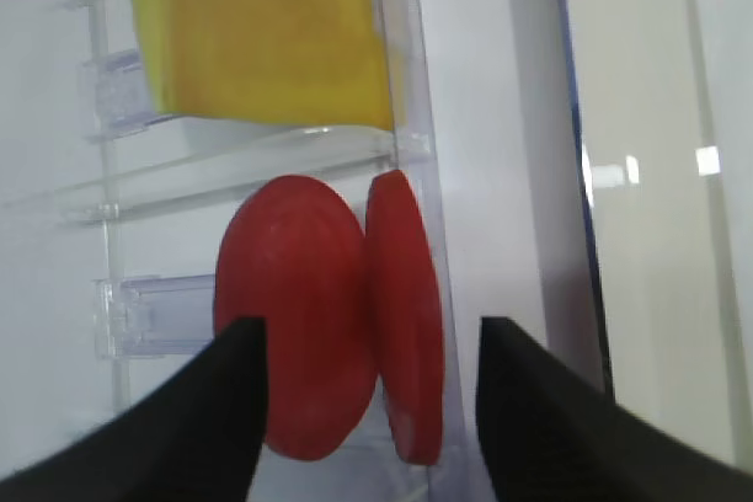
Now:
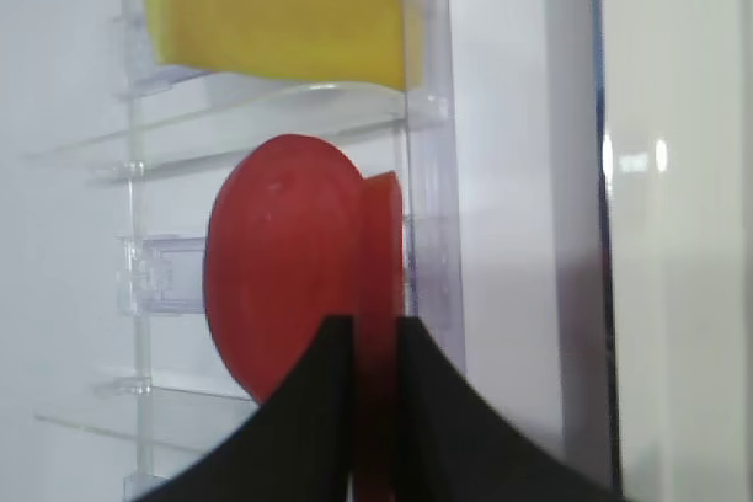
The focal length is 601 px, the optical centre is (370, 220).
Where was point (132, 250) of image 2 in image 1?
[109, 293]
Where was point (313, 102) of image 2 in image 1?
[295, 142]
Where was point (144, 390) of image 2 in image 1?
hidden
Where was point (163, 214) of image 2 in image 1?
[141, 255]
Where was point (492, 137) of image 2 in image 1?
[473, 171]
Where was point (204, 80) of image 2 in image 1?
[183, 122]
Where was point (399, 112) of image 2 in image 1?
[382, 150]
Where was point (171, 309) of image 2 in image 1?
[152, 350]
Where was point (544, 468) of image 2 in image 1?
on the gripper
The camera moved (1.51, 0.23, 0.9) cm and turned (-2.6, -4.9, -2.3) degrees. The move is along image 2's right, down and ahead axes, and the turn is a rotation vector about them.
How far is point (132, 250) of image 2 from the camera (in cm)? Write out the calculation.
Same point in image 1: (109, 293)
Lens distortion: small
Corrected for the turn = (109, 293) rotated by (2.6, 4.9, 2.3) degrees = (167, 254)
Disparity in x = 167 - 132 = 35 px
Pixels from centre = 167 - 370 = -203 px
Depth = (focal length × move right - pixels from centre × move ahead) / disparity = (601 × 1.51 - (-203) × 0.9) / 35 = (907.51 - (-182.7)) / 35 = 1090.21 / 35 = 31.1 cm
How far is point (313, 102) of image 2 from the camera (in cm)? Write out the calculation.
Same point in image 1: (295, 142)
Lens distortion: small
Corrected for the turn = (295, 142) rotated by (2.6, 4.9, 2.3) degrees = (350, 113)
Disparity in x = 350 - 313 = 37 px
Pixels from centre = 350 - 370 = -20 px
Depth = (focal length × move right - pixels from centre × move ahead) / disparity = (601 × 1.51 - (-20) × 0.9) / 37 = (907.51 - (-18)) / 37 = 925.51 / 37 = 25.0 cm
